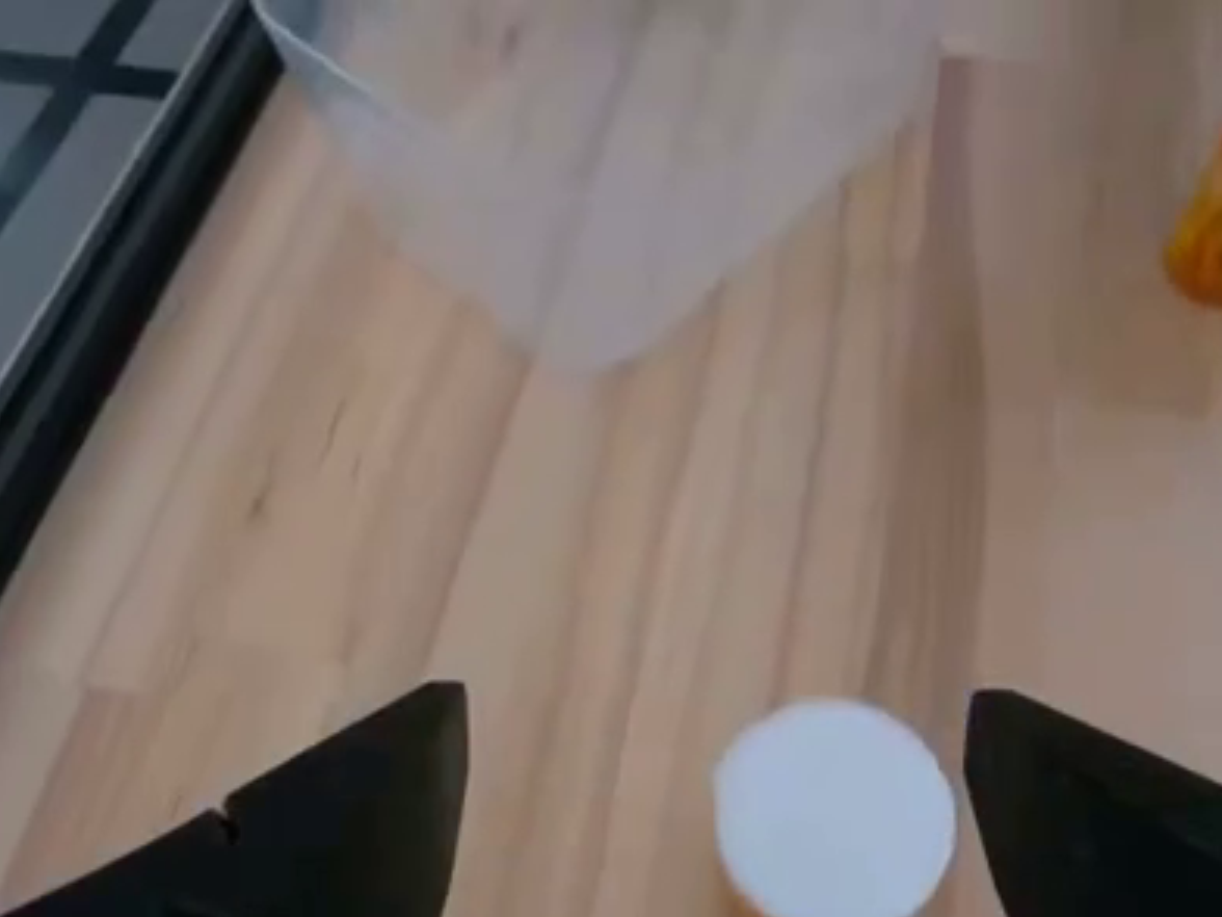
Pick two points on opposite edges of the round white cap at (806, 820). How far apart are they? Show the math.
Physical span ~ 4.4 cm
Edges: (718, 820), (955, 820)
Span in pixels = 955 - 718 = 237 px
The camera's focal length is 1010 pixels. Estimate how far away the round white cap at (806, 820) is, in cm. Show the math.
Distance = focal length * physical span / span in pixels = 1010 * 4.4 / 237 = 18.8 cm
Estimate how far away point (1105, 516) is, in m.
0.286
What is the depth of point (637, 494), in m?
0.295
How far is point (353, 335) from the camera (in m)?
0.326
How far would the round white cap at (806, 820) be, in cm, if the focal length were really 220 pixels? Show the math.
Distance = focal length * physical span / span in pixels = 220 * 4.4 / 237 = 4.1 cm
